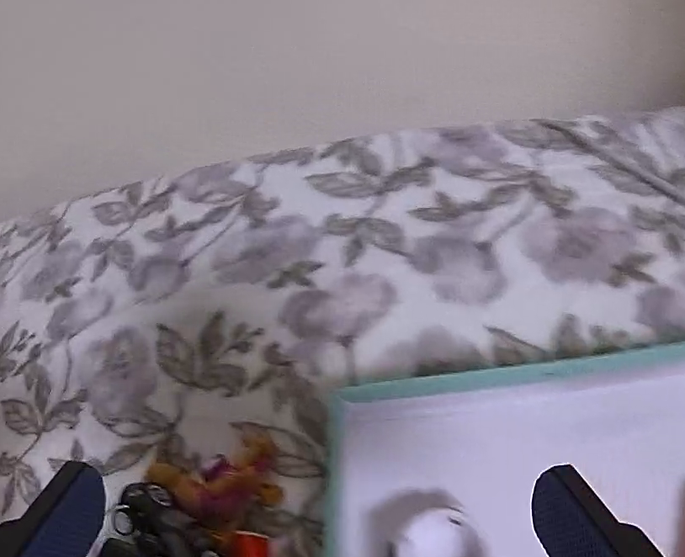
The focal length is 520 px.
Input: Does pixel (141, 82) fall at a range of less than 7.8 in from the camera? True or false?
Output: False.
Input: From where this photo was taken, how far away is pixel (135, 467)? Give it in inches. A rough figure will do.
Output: Roughly 11 in from the viewpoint.
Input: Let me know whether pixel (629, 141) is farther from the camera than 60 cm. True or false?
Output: False.
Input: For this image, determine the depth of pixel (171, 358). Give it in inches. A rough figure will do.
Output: It's roughly 13 in from the lens.
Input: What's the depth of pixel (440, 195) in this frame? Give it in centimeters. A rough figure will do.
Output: It's 36 cm away.
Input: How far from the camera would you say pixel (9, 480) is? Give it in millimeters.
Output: Depth: 293 mm.
